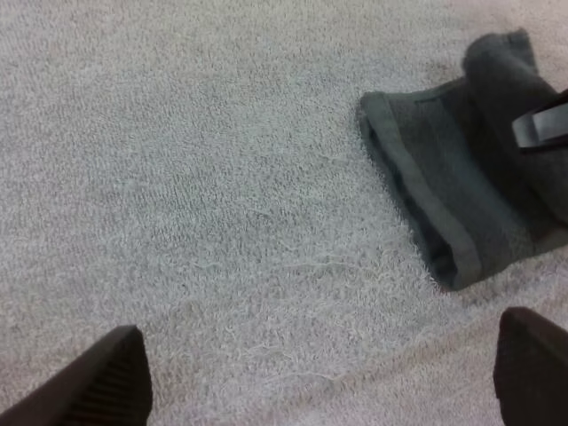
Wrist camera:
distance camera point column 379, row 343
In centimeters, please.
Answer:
about 27.6 cm
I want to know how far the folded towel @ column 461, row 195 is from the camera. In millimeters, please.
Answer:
about 324 mm
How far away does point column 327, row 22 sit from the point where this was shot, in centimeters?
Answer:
about 34.2 cm
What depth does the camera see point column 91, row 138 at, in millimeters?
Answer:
about 264 mm
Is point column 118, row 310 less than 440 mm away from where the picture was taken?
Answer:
yes
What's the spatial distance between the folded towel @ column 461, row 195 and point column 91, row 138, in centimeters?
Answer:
about 20.8 cm
